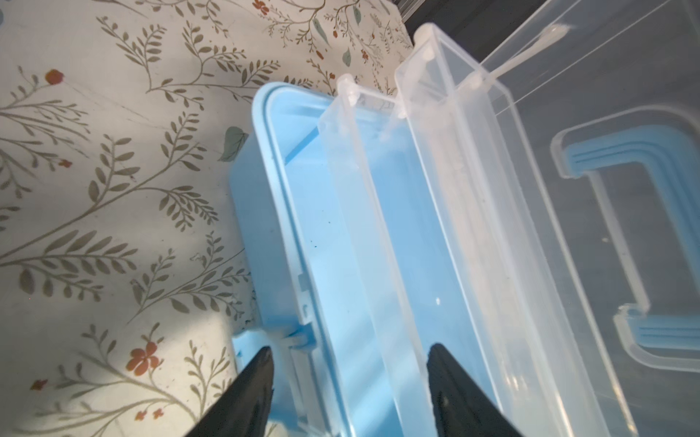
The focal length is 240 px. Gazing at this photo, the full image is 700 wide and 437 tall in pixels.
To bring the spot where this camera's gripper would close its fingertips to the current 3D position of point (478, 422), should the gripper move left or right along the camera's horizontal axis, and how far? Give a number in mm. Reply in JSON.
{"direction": "right", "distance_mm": 33}

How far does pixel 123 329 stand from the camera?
120 millimetres

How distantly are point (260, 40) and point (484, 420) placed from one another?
0.911ft

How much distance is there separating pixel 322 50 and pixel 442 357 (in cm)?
29.6

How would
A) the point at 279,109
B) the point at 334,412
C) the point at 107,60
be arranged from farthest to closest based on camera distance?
the point at 107,60 > the point at 279,109 > the point at 334,412

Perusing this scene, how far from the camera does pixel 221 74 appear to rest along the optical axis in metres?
0.187

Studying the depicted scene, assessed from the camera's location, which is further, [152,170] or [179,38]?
[179,38]

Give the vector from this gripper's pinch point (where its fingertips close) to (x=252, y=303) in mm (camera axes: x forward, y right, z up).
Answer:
(66, -63, -1)

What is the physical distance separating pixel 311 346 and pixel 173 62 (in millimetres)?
193

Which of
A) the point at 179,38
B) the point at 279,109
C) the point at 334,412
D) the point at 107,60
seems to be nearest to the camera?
the point at 334,412

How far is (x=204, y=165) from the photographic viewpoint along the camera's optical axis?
0.535 feet

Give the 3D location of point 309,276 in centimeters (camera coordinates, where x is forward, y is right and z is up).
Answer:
(11.1, -1.8, -2.4)

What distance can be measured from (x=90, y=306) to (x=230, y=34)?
0.202m

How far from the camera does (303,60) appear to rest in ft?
0.820

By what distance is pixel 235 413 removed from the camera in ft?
0.212

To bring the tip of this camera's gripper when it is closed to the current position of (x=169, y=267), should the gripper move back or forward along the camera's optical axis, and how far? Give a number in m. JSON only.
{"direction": "forward", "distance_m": 0.044}

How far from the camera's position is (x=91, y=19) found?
14.3 centimetres

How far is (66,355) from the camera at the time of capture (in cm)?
10.7

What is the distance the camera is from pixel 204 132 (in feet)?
0.554

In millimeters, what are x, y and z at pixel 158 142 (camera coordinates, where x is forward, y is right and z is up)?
(149, -117, 43)

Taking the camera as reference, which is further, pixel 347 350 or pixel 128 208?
pixel 347 350

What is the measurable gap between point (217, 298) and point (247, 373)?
86 millimetres

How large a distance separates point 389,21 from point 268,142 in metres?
0.409

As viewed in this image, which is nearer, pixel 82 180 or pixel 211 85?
pixel 82 180

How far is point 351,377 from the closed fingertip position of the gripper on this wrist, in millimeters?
115

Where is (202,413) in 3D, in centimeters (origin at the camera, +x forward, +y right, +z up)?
(13.1, -7.9, -9.7)

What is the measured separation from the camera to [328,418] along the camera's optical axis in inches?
4.00
